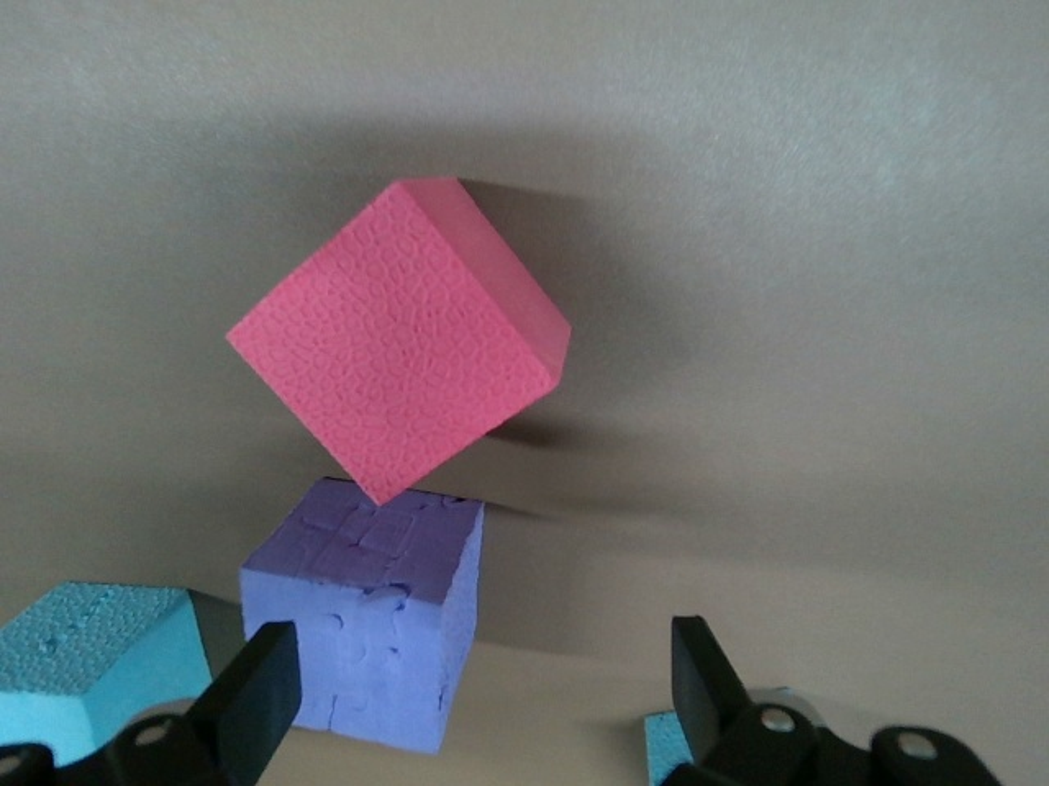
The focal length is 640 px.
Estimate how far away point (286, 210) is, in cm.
20.4
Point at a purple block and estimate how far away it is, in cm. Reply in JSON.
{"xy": [372, 582], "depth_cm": 18.7}
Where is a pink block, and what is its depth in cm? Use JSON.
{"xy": [413, 334], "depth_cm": 15.2}
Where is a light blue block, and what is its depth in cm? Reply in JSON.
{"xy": [95, 654], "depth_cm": 23.1}
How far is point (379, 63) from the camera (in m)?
0.185
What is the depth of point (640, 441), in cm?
21.7
